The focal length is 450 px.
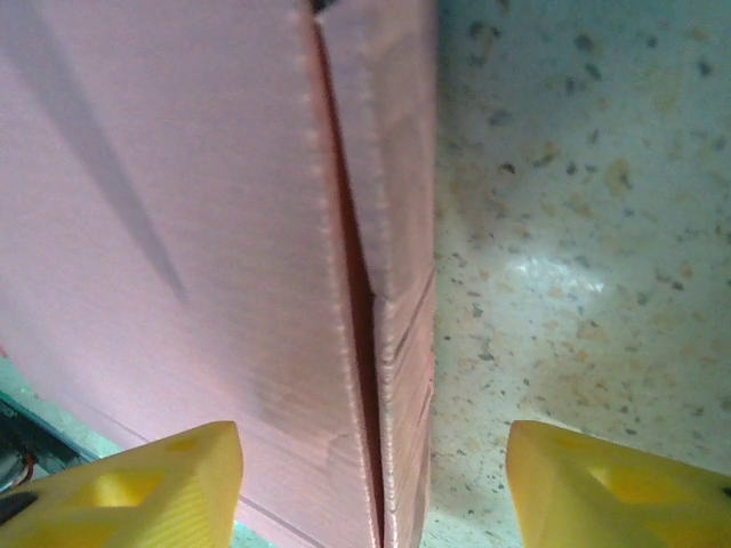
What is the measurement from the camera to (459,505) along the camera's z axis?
131 mm

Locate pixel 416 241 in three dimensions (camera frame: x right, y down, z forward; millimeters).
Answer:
(9, -7, 79)

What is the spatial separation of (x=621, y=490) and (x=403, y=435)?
1.64 inches

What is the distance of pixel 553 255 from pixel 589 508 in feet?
0.131

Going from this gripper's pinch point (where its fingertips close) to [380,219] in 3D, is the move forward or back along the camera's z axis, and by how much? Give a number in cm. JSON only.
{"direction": "back", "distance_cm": 2.7}

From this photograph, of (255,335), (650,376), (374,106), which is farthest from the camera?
(255,335)

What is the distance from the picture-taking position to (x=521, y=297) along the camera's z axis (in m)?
0.086

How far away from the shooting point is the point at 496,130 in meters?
0.072

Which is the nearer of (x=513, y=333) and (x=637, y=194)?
(x=637, y=194)

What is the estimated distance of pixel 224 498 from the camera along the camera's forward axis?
3.33 inches

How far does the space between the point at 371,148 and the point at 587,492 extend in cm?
5.7

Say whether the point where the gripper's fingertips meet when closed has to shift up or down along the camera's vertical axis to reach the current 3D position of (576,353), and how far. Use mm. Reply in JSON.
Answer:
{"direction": "up", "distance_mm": 20}

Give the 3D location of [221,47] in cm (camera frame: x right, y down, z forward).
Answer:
(-2.1, -3.4, 6.5)

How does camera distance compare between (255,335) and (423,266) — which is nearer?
(423,266)

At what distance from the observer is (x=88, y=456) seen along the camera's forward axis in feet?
1.126

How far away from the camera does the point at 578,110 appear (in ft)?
0.213

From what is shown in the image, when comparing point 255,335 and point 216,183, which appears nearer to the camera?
point 216,183

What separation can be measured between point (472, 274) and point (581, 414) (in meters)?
0.038

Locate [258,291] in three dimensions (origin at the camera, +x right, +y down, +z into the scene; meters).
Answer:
(-0.023, 0.003, 0.095)

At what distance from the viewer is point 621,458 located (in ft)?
0.236

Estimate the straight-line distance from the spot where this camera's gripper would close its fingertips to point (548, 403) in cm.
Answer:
3.8

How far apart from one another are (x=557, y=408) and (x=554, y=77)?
66 mm

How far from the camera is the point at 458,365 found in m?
0.103

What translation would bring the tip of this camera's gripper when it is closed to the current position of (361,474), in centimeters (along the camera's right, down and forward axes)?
(-0.3, 1.5, 1.9)

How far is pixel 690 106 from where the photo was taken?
0.059 metres

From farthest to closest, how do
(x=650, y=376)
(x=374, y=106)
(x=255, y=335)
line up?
(x=255, y=335) > (x=650, y=376) > (x=374, y=106)

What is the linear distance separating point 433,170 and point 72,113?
77 millimetres
